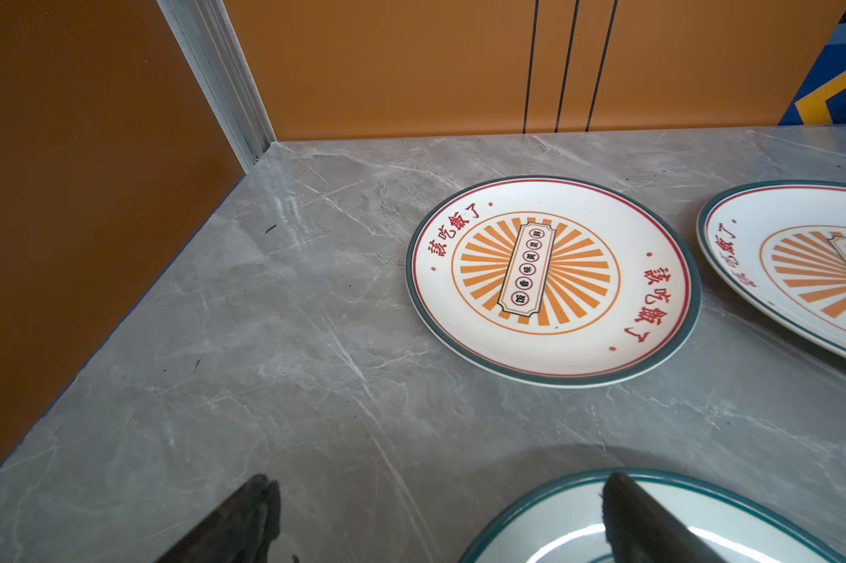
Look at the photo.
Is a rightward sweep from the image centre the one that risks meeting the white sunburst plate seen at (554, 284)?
yes

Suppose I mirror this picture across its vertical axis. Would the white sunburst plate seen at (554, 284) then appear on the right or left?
left

